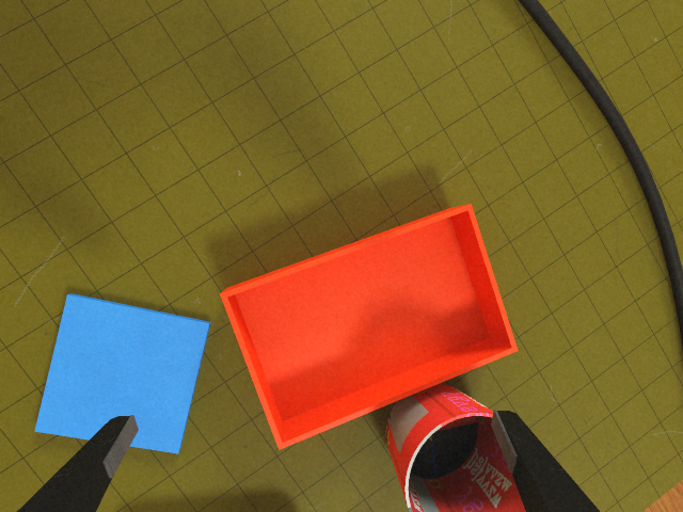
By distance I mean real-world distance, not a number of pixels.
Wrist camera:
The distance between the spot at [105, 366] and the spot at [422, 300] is 143 millimeters.
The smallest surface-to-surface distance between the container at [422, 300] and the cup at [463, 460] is 6 millimeters.
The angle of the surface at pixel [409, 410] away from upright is 5 deg.
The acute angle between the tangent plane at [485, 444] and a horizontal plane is 85 deg.
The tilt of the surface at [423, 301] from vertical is 90 deg.
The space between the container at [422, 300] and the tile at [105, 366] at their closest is 12 millimeters.
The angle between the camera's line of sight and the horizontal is 82 deg.
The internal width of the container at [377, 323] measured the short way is 64 millimeters.
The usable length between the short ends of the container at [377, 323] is 107 millimeters.
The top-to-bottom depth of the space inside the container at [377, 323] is 20 millimeters.
